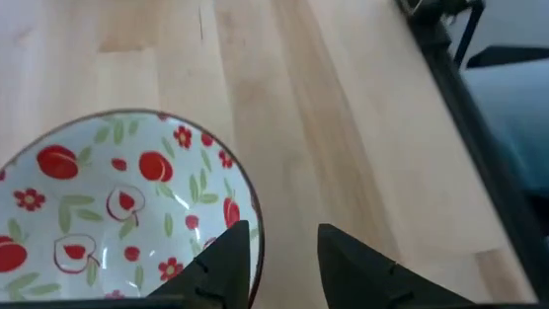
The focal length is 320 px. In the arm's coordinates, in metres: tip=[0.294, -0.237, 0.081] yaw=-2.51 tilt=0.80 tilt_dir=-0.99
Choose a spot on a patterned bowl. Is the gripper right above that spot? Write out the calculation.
Patterned bowl: at (110, 202)
Going straight down, the gripper lands at: (270, 274)
Offset right in the picture ≈ -0.088 m
Offset up in the picture ≈ 0.034 m
Picture right, in the arm's axes = (cos(yaw), sin(yaw)) = (cos(-2.51), sin(-2.51)) = (-0.807, -0.590)
Picture up, in the arm's axes = (-sin(yaw), cos(yaw)) = (0.590, -0.807)
Move = offset right × picture right + offset up × picture up = -0.088 × (-0.807, -0.590) + 0.034 × (0.590, -0.807) = (0.091, 0.024) m
Goal = tip + move = (0.294, -0.237) + (0.091, 0.024) = (0.385, -0.213) m
Length of the move = √(0.091² + 0.024²) = 0.094 m
Lined up (within 0.02 m)? 0.094 ≥ 0.02, so no
